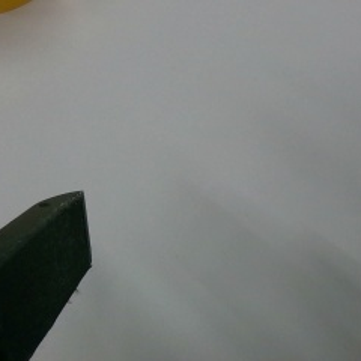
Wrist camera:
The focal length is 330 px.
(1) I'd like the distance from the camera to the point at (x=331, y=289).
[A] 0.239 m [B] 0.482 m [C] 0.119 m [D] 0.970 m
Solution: [C]
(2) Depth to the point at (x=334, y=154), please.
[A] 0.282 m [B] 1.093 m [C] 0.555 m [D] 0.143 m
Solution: [D]
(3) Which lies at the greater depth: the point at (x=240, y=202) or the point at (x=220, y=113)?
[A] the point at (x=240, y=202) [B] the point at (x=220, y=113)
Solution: [B]
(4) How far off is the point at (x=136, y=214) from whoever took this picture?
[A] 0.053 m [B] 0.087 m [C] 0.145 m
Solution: [C]
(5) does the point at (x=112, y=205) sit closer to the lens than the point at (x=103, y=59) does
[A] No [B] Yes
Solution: [B]
